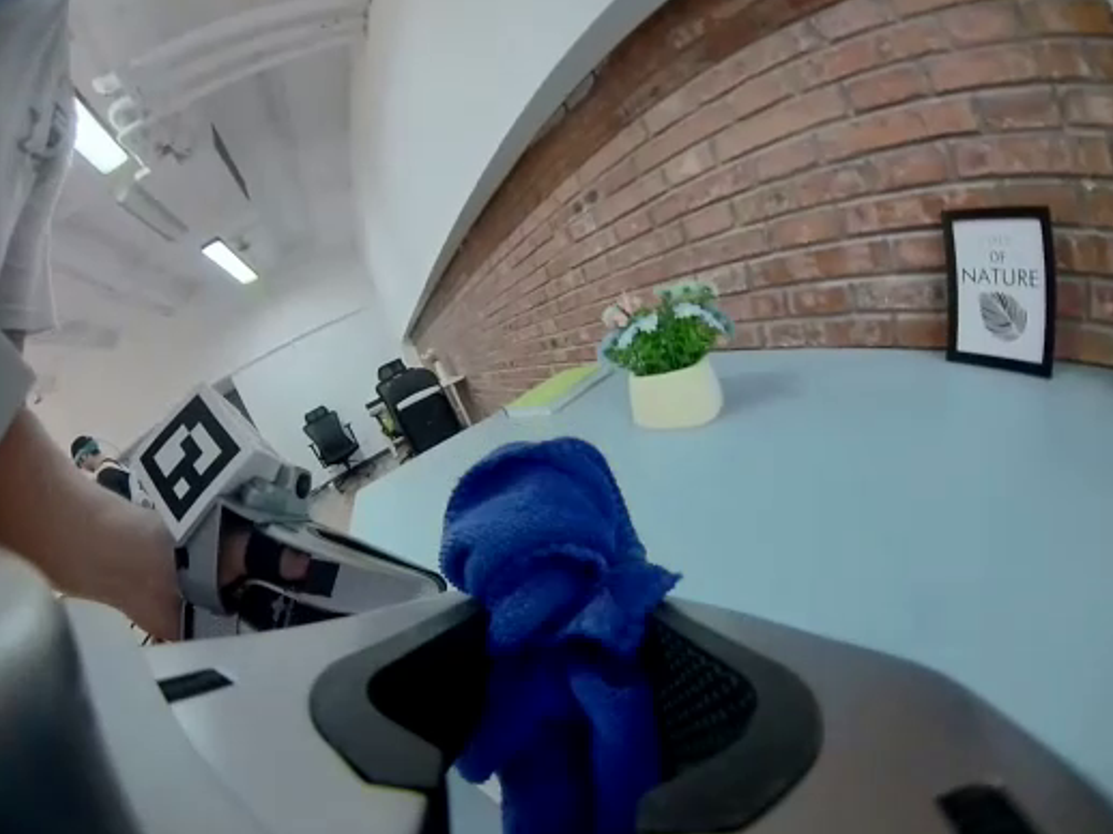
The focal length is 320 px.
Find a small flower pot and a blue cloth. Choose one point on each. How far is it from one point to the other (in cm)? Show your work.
Small flower pot: pixel (675, 400), depth ≈ 40.5 cm
Blue cloth: pixel (540, 542), depth ≈ 9.0 cm
Offset in the image plane ≈ 16.6 cm
Depth offset = 40.5 - 9.0 = 31.5 cm
Distance = √(offset in the image plane² + depth offset²) = √(16.6² + 31.5²) = 35.6 cm
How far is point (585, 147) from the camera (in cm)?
63.8
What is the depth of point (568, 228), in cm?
84.9
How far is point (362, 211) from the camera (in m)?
2.626
